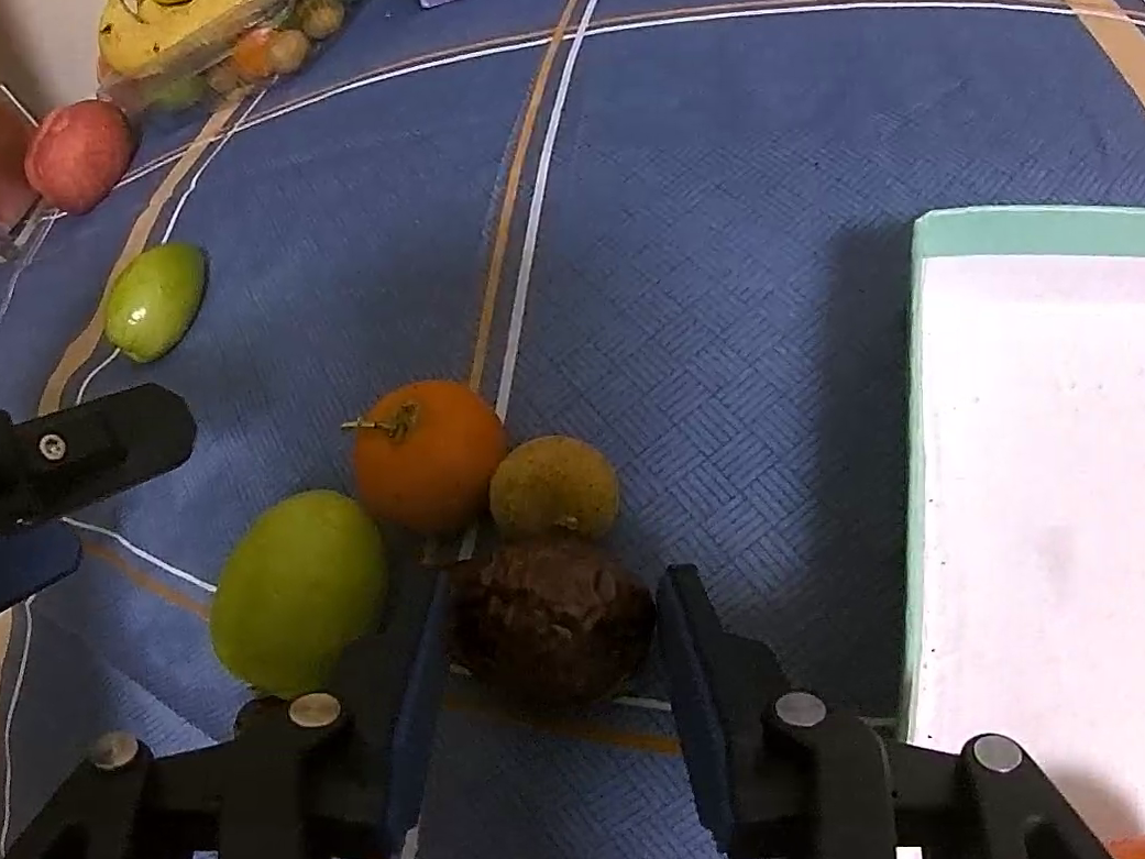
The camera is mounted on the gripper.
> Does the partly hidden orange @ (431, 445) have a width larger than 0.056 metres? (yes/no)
No.
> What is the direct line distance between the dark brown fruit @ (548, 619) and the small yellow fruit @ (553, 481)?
~0.030 metres.
